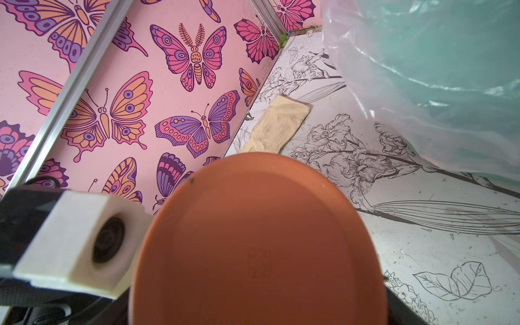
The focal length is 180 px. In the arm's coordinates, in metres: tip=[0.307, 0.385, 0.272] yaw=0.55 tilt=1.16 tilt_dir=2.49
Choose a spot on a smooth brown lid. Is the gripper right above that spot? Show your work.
Smooth brown lid: pixel (257, 251)
Going straight down, the gripper lands at: (256, 263)
Error right in the picture ≈ 0.023 m
Error up in the picture ≈ 0.001 m
Picture right, in the arm's axes = (cos(yaw), sin(yaw)) = (cos(0.55), sin(0.55)) = (0.853, 0.523)
Picture up, in the arm's axes = (-sin(yaw), cos(yaw)) = (-0.523, 0.853)
Move = error right × picture right + error up × picture up = 0.023 × (0.853, 0.523) + 0.001 × (-0.523, 0.853) = (0.019, 0.013) m
Target = tip + move = (0.307, 0.385) + (0.019, 0.013) = (0.326, 0.398) m
Length of the move = √(0.019² + 0.013²) = 0.023 m
Lined up (within 0.02 m)? 0.023 ≥ 0.02, so no
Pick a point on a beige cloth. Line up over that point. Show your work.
Beige cloth: pixel (284, 115)
Going straight down, the gripper lands at: (256, 263)
Error right in the picture ≈ -0.102 m, after correcting for the viewing angle (in raw pixels, the point is right of the landing spot)
Error up in the picture ≈ 0.341 m
Picture right, in the arm's axes = (cos(yaw), sin(yaw)) = (cos(0.55), sin(0.55)) = (0.853, 0.523)
Picture up, in the arm's axes = (-sin(yaw), cos(yaw)) = (-0.523, 0.853)
Move = error right × picture right + error up × picture up = -0.102 × (0.853, 0.523) + 0.341 × (-0.523, 0.853) = (-0.265, 0.238) m
Target = tip + move = (0.307, 0.385) + (-0.265, 0.238) = (0.042, 0.623) m
Length of the move = √((-0.265)² + 0.238²) = 0.356 m
Lined up already (within 0.02 m)? 0.356 ≥ 0.02, so no
